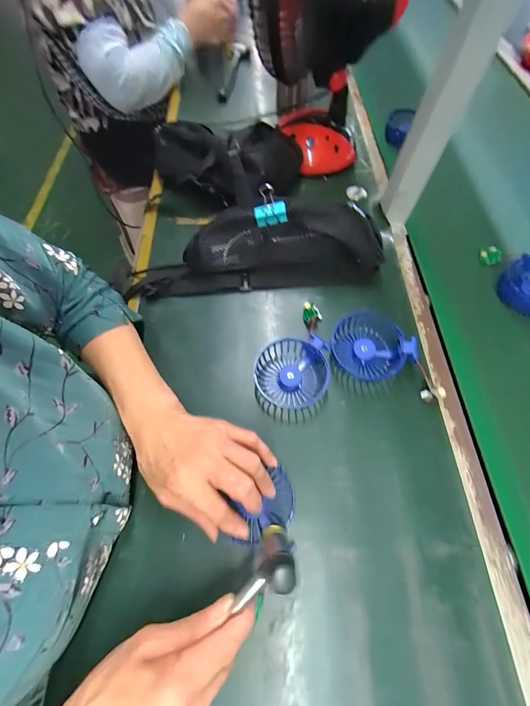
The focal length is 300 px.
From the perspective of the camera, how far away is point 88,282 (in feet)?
1.09

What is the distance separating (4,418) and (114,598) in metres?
0.22

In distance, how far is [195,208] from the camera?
546mm

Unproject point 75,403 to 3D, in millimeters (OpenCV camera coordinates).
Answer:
(-166, 45, 259)

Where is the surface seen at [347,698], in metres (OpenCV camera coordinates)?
(0.070, 0.296, 0.253)

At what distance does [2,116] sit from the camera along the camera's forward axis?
2.853 ft

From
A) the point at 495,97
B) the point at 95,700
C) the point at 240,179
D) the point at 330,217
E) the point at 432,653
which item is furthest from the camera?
the point at 495,97

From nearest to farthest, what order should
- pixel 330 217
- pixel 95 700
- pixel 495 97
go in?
pixel 95 700 < pixel 330 217 < pixel 495 97

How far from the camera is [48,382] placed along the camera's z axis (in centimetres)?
24.3

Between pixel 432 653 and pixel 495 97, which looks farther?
pixel 495 97

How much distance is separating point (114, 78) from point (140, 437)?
69.8 centimetres

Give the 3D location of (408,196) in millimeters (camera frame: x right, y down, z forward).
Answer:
(222, -242, 458)

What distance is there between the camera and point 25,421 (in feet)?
0.69

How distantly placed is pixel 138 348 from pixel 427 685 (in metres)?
0.41

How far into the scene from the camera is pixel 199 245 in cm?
42.7

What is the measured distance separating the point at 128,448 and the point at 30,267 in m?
0.20

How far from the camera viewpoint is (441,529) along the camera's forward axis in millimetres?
302

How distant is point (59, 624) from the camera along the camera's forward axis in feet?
0.72

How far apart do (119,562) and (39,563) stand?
116 millimetres

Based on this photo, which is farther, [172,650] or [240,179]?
[240,179]

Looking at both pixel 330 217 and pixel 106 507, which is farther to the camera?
pixel 330 217

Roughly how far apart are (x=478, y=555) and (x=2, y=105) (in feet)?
4.71

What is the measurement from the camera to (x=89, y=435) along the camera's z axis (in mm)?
263
